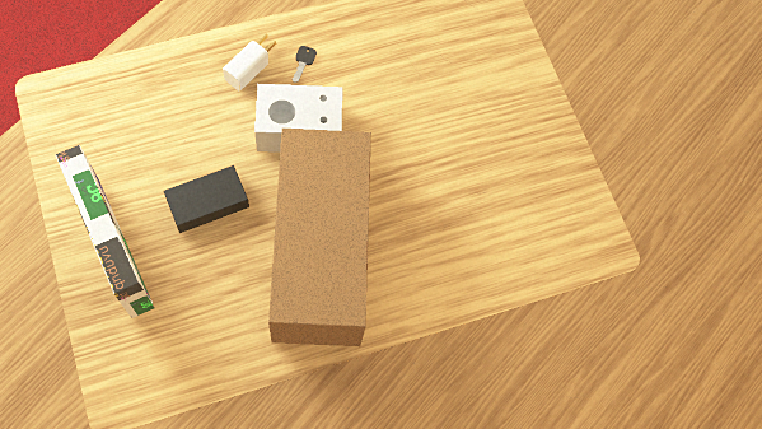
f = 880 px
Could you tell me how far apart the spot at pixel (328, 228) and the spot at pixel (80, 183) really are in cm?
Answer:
24
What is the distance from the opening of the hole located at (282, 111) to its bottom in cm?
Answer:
2
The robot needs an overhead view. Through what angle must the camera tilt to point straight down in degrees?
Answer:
22
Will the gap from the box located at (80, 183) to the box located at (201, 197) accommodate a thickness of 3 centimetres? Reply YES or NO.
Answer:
YES.
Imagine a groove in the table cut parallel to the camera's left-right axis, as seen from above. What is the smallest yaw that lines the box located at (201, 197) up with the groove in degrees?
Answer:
24
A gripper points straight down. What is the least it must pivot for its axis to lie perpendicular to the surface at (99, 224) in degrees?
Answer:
0
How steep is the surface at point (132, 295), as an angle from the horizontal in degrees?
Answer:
90
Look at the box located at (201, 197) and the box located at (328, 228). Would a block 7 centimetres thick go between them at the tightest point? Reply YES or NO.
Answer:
NO.
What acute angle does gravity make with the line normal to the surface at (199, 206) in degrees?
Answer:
0
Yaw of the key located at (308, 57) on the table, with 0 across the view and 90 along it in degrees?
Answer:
71
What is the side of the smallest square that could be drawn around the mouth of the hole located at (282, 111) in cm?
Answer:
3
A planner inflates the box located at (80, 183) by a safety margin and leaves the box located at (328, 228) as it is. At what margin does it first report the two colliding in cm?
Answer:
12
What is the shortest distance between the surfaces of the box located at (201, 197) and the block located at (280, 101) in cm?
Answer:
3
